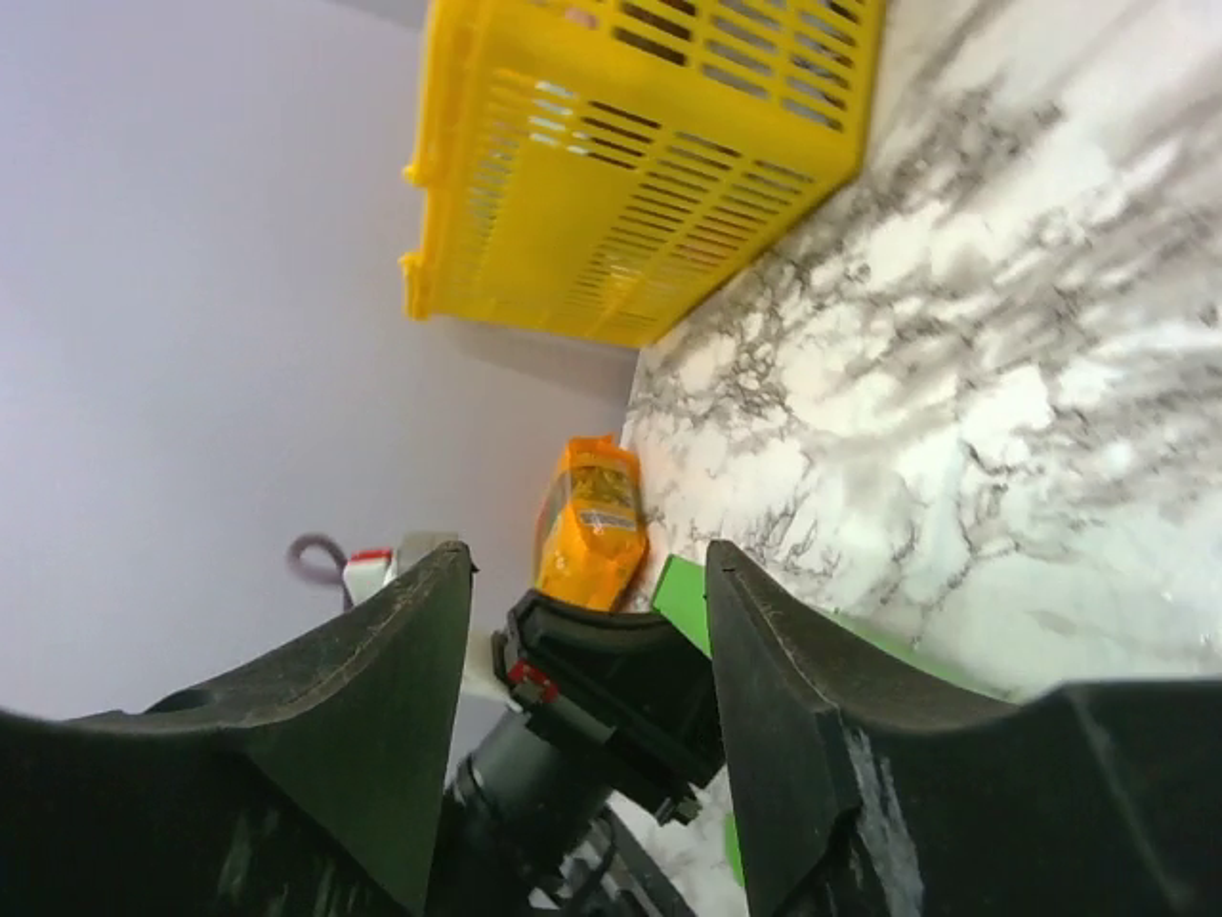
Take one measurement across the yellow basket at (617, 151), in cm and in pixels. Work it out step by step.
True span: about 26.2 cm
Edges: (407, 172), (854, 172)
Span in pixels = 854 - 407 = 447 px
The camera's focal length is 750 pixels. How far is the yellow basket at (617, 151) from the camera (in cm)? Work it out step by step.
Depth = focal length * true span / span in pixels = 750 * 26.2 / 447 = 44.0 cm
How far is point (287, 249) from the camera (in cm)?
74.6
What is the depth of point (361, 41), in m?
0.79
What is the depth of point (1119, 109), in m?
0.26
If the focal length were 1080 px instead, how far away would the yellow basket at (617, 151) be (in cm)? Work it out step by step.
Depth = focal length * true span / span in pixels = 1080 * 26.2 / 447 = 63.3 cm
